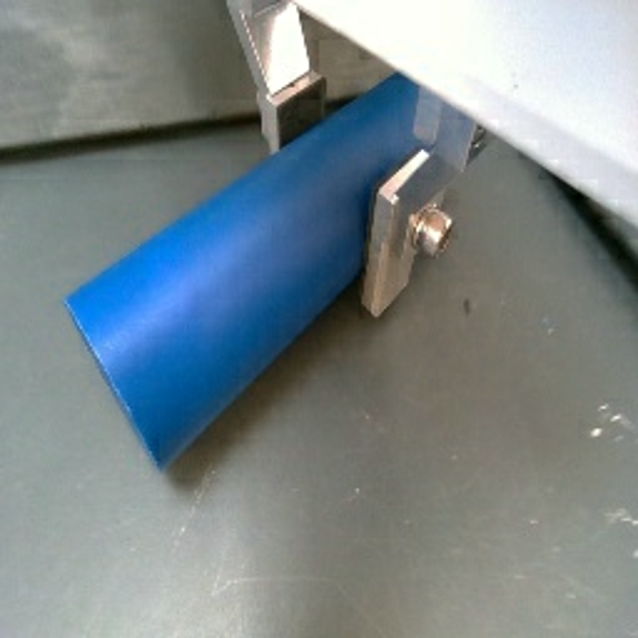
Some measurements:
In this image, the depth of the surface at (x=507, y=145) is roughly 20.3 centimeters.
The surface at (x=78, y=21) sits 17.0 centimeters from the camera.
The segment joining the surface at (x=507, y=145) and the surface at (x=444, y=492) has a length of 15.2 centimeters.
Relative to the camera, the surface at (x=73, y=519) sits at a depth of 10.7 centimeters.
The depth of the surface at (x=365, y=469) is 11.8 centimeters.
